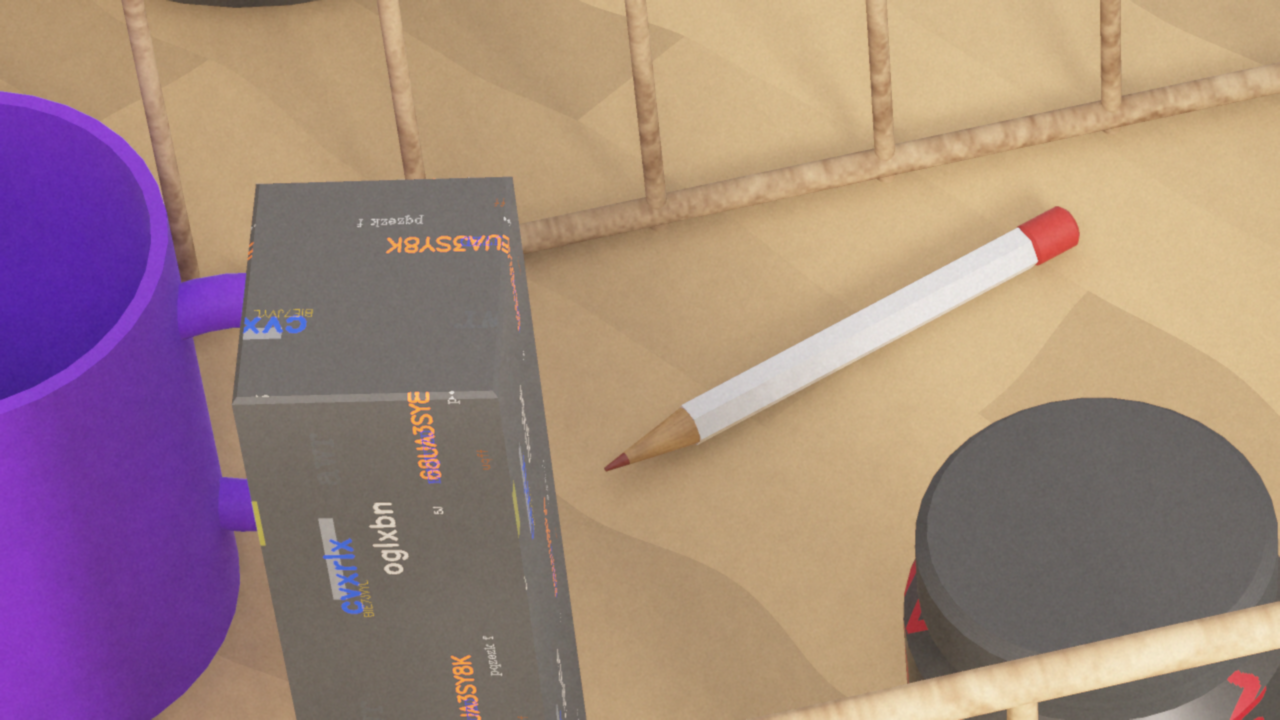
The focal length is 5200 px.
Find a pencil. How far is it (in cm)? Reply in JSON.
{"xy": [858, 335], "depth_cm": 101.6}
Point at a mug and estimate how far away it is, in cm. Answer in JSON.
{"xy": [104, 433], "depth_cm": 91.9}
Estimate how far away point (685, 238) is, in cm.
104.7
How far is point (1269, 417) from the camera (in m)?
1.00
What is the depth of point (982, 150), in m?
1.05
